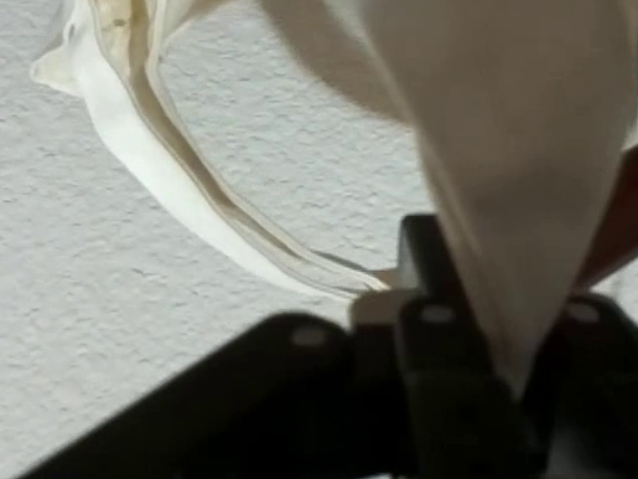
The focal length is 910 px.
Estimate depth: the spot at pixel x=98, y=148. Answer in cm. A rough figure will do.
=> 51
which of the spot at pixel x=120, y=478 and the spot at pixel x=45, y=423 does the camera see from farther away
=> spot at pixel x=45, y=423
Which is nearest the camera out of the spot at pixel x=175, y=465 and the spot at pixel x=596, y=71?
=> spot at pixel x=175, y=465
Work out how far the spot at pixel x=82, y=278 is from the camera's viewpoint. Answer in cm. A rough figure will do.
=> 48
